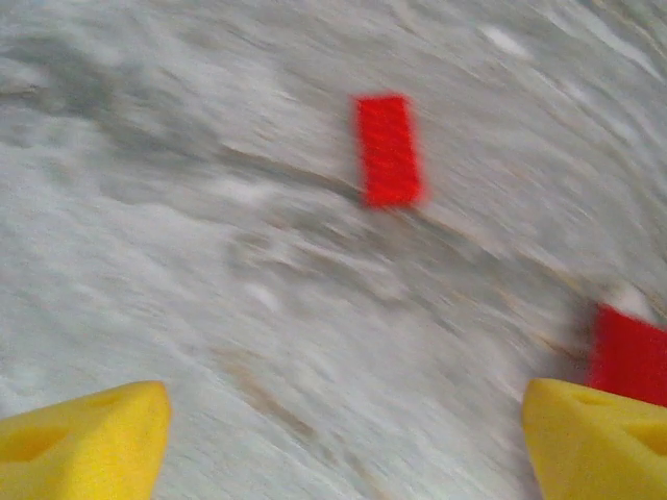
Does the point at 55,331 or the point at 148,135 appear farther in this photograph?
the point at 148,135

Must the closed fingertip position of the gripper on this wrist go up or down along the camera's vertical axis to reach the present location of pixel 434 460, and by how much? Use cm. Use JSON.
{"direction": "down", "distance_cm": 7.1}

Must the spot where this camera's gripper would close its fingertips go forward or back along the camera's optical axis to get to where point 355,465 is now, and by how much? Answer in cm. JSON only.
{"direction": "forward", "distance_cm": 11.1}

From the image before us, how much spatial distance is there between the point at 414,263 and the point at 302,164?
8.8 cm

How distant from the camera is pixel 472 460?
204mm

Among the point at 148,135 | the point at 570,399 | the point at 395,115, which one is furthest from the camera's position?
the point at 148,135

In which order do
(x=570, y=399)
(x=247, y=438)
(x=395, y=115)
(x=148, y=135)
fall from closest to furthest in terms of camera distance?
(x=570, y=399), (x=247, y=438), (x=395, y=115), (x=148, y=135)

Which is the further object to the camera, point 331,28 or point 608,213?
point 331,28

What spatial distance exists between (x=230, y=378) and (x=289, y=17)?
23.5 centimetres

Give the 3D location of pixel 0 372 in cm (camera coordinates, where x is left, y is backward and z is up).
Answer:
(18.2, -21.8, -6.6)

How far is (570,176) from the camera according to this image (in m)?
0.242

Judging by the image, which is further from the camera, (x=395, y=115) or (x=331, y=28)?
(x=331, y=28)

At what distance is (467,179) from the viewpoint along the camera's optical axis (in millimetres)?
243

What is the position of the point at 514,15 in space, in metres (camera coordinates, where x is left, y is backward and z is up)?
(-0.118, -0.273, 0.159)

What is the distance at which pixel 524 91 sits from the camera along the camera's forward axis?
0.845 feet

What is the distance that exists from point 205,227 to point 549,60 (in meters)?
0.242

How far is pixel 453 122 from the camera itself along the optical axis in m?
0.253

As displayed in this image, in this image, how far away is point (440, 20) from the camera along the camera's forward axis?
273 millimetres

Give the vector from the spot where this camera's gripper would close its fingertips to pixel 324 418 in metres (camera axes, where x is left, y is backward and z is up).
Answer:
(0.009, -0.117, -0.051)

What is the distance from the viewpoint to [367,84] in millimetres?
260

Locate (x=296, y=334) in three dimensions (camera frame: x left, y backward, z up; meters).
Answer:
(0.023, -0.221, -0.045)

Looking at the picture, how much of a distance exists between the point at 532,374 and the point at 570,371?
0.021 m

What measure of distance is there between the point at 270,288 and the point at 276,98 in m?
0.121

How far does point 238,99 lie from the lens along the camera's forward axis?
0.847 feet

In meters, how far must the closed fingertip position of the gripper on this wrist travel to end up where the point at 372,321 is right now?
0.130

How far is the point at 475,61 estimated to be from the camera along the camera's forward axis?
0.264 m

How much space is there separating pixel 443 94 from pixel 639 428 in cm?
22.9
